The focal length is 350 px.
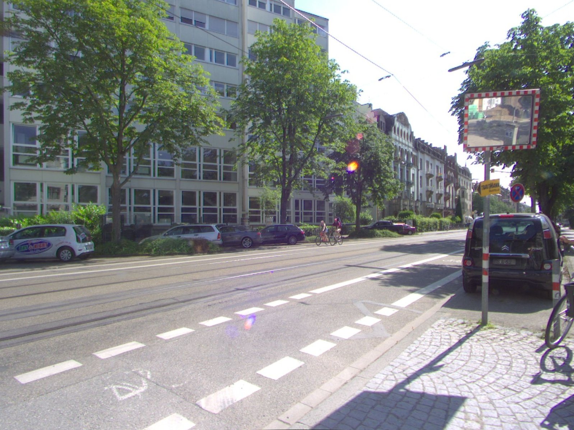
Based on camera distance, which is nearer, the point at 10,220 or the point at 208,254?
the point at 208,254

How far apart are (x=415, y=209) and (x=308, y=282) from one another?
59.4 meters

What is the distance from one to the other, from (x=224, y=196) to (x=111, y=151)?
1640 centimetres

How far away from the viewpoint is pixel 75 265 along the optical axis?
12.9 metres

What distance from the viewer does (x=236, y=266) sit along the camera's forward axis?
11.5 m

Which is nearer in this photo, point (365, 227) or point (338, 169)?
point (338, 169)

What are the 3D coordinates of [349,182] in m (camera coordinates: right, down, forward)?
(6.14, -3.06, 34.42)

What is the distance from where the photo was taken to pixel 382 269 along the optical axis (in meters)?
10.7

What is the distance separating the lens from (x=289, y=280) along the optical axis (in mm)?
8863

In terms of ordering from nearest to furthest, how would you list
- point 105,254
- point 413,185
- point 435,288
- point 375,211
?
point 435,288 → point 105,254 → point 375,211 → point 413,185

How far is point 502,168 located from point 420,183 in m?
43.2

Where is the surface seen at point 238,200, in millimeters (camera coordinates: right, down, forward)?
(-4466, -1271, 32559)

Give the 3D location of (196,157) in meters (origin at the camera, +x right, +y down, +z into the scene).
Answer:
(-7.80, -4.82, 30.97)

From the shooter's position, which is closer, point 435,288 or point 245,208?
point 435,288

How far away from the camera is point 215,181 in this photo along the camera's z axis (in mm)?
31625

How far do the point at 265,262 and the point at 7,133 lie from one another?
72.2ft

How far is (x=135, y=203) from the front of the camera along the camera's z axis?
28854 mm

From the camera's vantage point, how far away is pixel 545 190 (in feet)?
89.6

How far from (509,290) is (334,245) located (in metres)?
15.8

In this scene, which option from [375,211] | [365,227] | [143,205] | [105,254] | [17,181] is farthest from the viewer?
[375,211]

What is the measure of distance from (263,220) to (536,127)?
119 ft

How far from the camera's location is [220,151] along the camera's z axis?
31890mm

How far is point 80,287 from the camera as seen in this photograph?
7739mm
